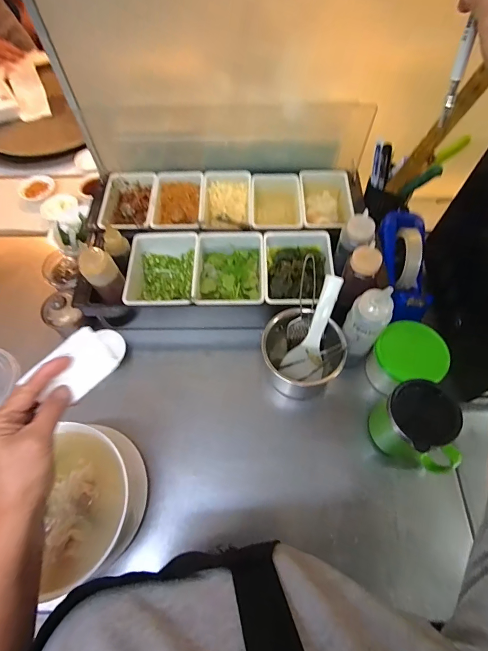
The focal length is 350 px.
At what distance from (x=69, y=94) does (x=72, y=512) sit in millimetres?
618

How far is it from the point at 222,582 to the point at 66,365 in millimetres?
235

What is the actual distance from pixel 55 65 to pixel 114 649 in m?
0.702

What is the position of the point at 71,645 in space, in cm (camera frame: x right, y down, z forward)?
(-11.4, 21.1, 23.0)

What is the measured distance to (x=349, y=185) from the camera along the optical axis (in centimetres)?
65.2

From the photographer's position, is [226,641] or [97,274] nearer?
[226,641]

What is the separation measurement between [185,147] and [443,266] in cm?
51.0

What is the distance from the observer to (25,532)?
299 mm

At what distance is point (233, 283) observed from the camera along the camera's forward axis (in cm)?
57.6

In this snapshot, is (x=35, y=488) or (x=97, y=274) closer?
(x=35, y=488)

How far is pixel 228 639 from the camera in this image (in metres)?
0.213

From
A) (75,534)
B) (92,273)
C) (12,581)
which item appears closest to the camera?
(12,581)

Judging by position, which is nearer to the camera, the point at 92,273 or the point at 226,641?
the point at 226,641

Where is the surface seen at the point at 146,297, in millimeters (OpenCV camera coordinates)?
(-171, -50, 612)

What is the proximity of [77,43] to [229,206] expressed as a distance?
332 mm

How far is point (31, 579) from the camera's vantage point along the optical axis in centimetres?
31.4

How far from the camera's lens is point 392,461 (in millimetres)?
502

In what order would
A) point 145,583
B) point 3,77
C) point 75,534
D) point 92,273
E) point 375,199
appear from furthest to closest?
point 3,77, point 375,199, point 92,273, point 75,534, point 145,583

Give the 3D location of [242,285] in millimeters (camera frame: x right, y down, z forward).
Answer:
(-3, -66, 580)

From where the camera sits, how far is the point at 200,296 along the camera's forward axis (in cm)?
55.8

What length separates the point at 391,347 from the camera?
524 millimetres

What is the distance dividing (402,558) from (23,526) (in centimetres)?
44.1

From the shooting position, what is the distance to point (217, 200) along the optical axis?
26.33 inches
